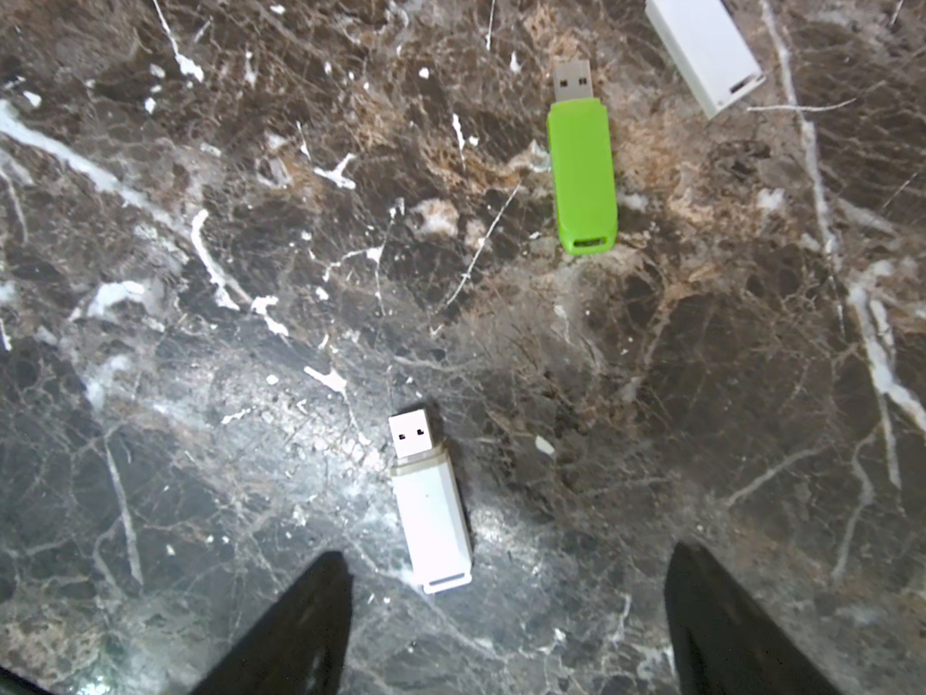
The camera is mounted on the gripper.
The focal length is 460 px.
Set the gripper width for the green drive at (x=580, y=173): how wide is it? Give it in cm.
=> The width of the green drive at (x=580, y=173) is 1.9 cm.
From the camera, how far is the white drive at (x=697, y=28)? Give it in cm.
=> The camera sees the white drive at (x=697, y=28) at a depth of 14.3 cm.
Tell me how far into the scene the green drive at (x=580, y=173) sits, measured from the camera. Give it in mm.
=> The green drive at (x=580, y=173) is at a depth of 143 mm.
